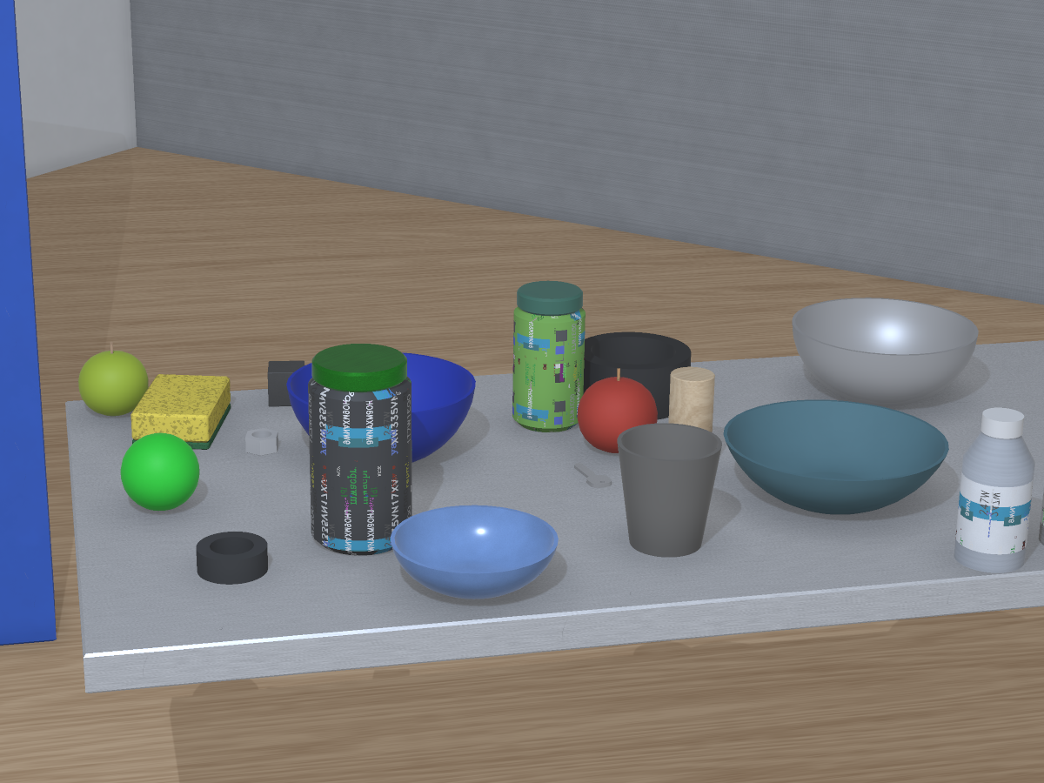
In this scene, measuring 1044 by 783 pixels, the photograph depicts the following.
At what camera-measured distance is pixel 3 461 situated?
9.238 feet

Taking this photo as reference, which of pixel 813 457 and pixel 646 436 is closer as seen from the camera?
pixel 646 436

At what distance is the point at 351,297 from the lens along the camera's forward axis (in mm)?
4416

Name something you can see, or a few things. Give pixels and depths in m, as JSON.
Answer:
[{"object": "jar", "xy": [359, 447], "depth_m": 1.547}, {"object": "key", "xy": [592, 477], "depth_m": 1.725}]

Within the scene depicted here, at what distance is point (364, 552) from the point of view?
5.172 ft

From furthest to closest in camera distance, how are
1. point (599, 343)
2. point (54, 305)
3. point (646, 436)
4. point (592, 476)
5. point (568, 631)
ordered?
point (54, 305)
point (599, 343)
point (592, 476)
point (646, 436)
point (568, 631)

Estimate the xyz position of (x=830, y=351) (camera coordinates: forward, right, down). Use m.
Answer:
(1.858, 0.270, -0.035)

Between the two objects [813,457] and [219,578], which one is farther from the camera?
[813,457]

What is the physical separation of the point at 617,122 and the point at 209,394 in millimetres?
3127

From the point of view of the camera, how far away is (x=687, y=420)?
1.717m

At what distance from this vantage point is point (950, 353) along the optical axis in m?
1.849

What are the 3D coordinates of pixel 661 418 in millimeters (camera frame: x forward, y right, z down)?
(1862, 122, 24)

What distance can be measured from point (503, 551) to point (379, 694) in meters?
1.264

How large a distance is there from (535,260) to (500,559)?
314.7 cm

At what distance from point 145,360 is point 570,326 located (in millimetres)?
2353

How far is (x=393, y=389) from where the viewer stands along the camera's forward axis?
1.548 meters

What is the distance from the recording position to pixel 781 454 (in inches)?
68.82

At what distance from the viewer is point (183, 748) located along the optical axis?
2.651 metres
